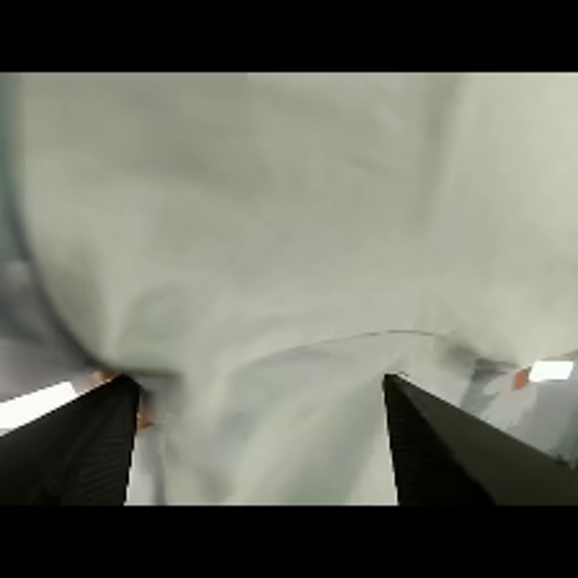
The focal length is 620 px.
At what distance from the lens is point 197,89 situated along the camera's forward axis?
15.8 cm

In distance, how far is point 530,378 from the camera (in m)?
0.420

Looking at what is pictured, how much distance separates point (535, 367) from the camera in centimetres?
41.7

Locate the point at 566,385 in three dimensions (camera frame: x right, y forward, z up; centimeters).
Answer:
(23.0, 48.0, -6.7)

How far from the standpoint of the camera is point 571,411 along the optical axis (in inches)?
20.50

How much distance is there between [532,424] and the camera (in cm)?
46.8

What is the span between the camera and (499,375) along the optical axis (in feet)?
1.253

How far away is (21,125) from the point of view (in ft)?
0.443

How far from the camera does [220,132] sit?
169 millimetres

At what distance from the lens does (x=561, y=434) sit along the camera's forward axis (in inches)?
20.84
